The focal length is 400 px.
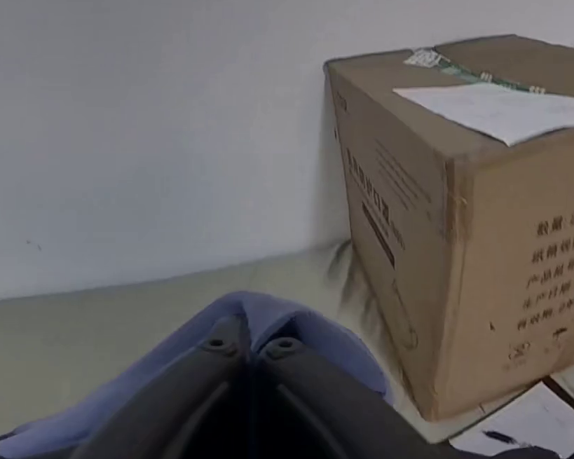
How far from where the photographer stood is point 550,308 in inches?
20.44

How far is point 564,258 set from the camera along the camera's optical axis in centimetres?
46.8

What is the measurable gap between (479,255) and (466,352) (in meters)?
0.180

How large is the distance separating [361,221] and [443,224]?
509mm

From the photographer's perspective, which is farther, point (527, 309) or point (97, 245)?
point (97, 245)

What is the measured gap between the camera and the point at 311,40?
856 mm

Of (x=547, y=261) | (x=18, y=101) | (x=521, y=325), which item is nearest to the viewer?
(x=547, y=261)

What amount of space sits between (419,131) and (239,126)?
0.578 m

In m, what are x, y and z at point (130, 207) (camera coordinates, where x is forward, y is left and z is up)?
(1.016, 0.420, 0.051)

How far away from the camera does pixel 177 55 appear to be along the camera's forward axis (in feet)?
2.734

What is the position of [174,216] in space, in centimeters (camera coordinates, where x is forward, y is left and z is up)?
(104.6, 30.2, 2.9)

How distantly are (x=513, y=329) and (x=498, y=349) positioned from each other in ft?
0.139

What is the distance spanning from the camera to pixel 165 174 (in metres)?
0.981

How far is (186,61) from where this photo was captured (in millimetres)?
842

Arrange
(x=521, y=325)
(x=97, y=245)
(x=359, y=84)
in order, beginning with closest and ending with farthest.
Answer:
(x=521, y=325) → (x=359, y=84) → (x=97, y=245)

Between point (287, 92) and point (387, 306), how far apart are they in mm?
540

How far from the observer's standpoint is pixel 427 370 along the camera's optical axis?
60.8 cm

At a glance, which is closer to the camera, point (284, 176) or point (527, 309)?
point (527, 309)

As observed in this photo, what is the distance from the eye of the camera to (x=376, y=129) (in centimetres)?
63.5

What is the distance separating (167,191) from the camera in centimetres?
100.7

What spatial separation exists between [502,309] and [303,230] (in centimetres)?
67.9

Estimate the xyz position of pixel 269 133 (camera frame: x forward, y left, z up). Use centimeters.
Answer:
(96.3, 4.2, 23.6)

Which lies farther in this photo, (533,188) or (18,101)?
(18,101)
